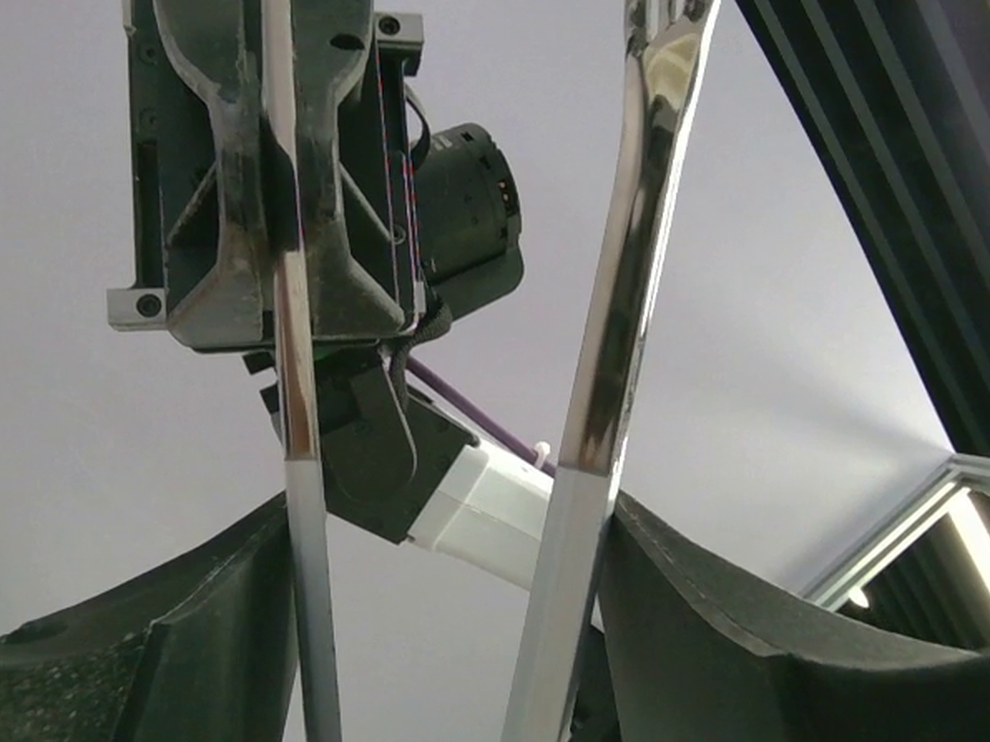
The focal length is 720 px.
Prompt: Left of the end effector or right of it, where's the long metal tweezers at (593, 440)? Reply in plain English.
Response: Relative to my fingers, the long metal tweezers at (593, 440) is on my right.

